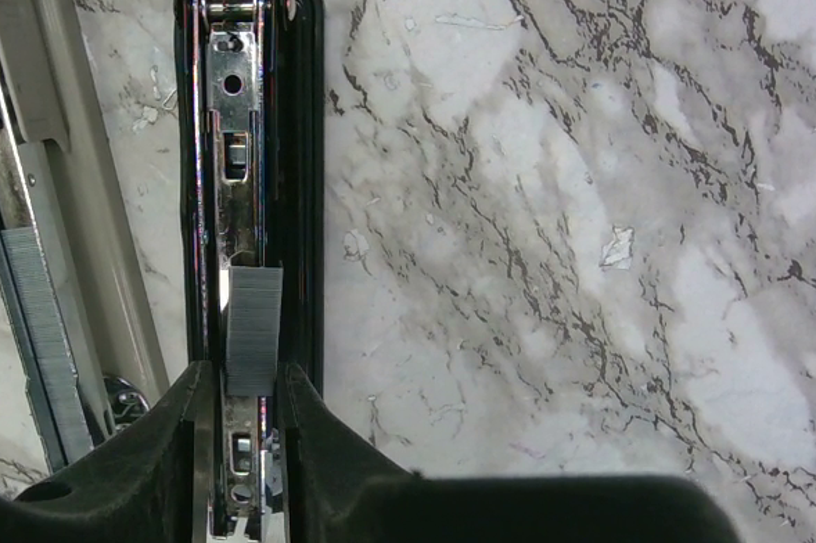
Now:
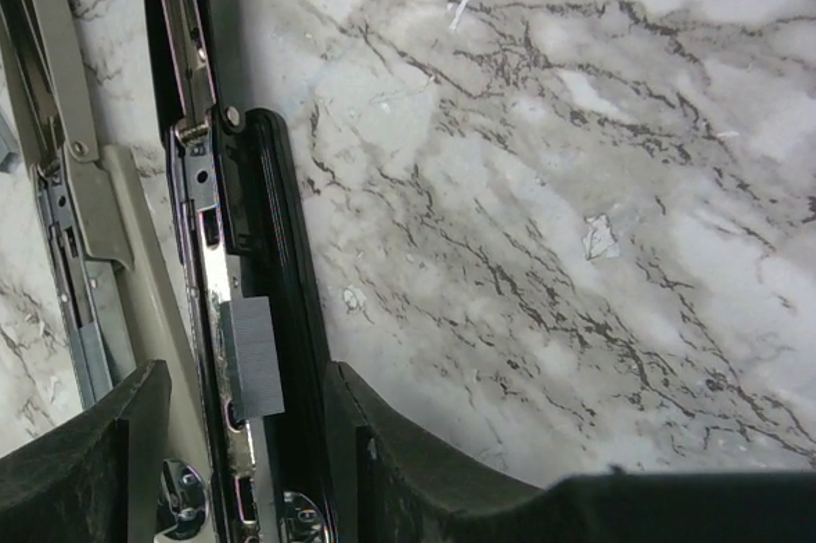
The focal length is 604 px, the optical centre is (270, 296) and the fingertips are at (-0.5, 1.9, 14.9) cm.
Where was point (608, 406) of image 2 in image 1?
[566, 389]
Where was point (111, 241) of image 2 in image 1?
[47, 113]
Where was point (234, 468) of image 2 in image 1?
[229, 424]
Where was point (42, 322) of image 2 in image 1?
out of view
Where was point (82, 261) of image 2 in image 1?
[12, 142]
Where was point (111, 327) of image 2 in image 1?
[50, 235]
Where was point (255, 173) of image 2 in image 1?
[284, 81]
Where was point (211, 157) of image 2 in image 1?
[257, 63]
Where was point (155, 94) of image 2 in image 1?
out of view
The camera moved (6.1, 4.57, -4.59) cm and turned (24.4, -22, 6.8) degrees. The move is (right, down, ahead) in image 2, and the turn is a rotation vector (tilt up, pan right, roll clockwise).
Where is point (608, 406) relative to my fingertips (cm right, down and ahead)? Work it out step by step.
Match in image 1: (566, 389)
Lens distortion: small
Without the rotation = (566, 389) rotated by (-24.4, 22, -6.8) degrees = (1106, 718)
Shift in x = 1106 - 608 = 498 px
Pixels from centre = 1106 - 270 = 836 px
Depth = (focal length × move right - pixels from centre × move ahead) / shift = (604 × 6.1 - 836 × (-4.59)) / 498 = (3684.4 - (-3837.24)) / 498 = 7521.64 / 498 = 15.1 cm
Right of the camera = (x - centre x) × depth / focal length = (608 - 270) × 15.1 / 604 = 8.5 cm
Down from the camera = (y - centre y) × depth / focal length = (406 - 296) × 15.1 / 604 = 2.8 cm
From the fingertips = (right, down, depth) - fingertips = (8.5, 2.8, 15.1) - (-0.5, 1.9, 14.9) = (9.0, 0.9, 0.2) cm
Between the fingers? no
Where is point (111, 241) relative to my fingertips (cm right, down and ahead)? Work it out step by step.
Match in image 1: (47, 113)
Lens distortion: small
Without the rotation = (47, 113) rotated by (-24.4, 22, -6.8) degrees = (290, 393)
Shift in x = 290 - 111 = 179 px
Pixels from centre = 290 - 270 = 20 px
Depth = (focal length × move right - pixels from centre × move ahead) / shift = (604 × 6.1 - 20 × (-4.59)) / 179 = (3684.4 - (-91.8)) / 179 = 3776.2 / 179 = 21.1 cm
Right of the camera = (x - centre x) × depth / focal length = (111 - 270) × 21.1 / 604 = -5.6 cm
Down from the camera = (y - centre y) × depth / focal length = (241 - 296) × 21.1 / 604 = -1.9 cm
From the fingertips = (right, down, depth) - fingertips = (-5.6, -1.9, 21.1) - (-0.5, 1.9, 14.9) = (-5.1, -3.8, 6.2) cm
Between the fingers? no
